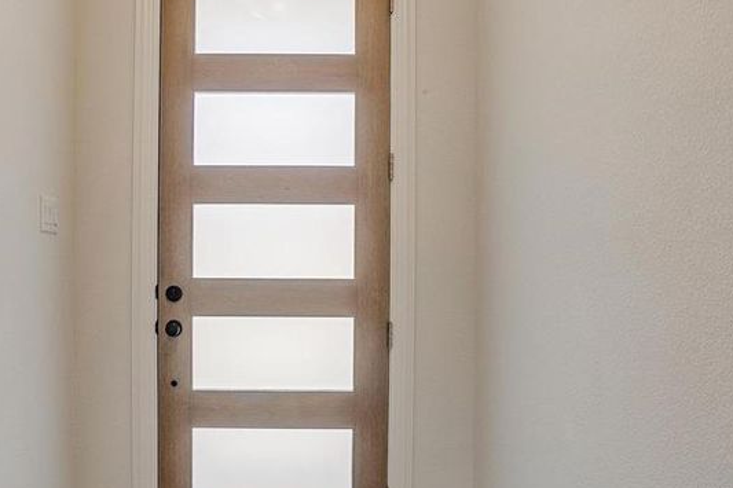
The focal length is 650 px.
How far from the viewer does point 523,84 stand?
2144 mm

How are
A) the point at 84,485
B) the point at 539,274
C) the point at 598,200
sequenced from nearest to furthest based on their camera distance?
1. the point at 598,200
2. the point at 539,274
3. the point at 84,485

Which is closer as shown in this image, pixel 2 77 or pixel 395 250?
pixel 2 77

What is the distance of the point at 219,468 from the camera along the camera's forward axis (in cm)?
246

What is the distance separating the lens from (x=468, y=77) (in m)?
2.59

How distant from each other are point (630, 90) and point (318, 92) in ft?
4.24

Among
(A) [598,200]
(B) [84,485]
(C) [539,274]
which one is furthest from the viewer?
(B) [84,485]

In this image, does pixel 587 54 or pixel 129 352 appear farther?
pixel 129 352

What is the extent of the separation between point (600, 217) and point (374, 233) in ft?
3.43

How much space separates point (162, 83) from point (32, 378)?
121 cm

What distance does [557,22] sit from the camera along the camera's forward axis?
1907 mm

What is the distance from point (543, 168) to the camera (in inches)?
77.7

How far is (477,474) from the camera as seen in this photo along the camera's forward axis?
250cm

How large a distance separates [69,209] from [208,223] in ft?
1.71

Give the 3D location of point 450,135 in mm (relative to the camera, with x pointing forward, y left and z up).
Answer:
(2572, -311, 418)

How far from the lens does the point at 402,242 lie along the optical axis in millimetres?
2526

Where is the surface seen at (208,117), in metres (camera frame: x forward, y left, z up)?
(2.49, 0.62, 0.50)

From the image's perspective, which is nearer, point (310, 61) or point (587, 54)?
point (587, 54)

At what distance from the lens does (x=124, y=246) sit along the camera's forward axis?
2.39m

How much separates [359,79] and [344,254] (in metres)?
0.69

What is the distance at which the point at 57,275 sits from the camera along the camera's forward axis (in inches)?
84.1

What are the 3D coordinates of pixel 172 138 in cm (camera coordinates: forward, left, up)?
(245, 76, 41)

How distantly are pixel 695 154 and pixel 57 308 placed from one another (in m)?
1.92
